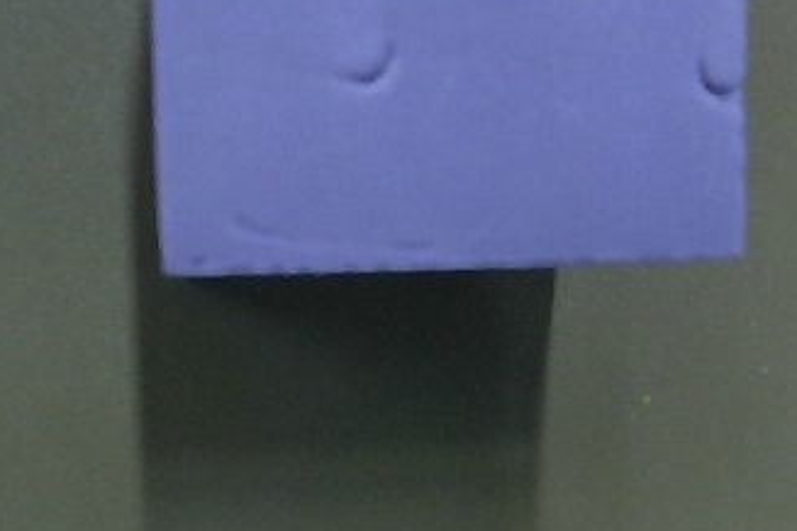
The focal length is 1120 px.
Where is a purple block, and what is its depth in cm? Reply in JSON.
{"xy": [447, 40], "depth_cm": 11.4}
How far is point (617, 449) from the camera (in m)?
0.181
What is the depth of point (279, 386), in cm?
17.6
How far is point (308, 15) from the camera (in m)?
0.113
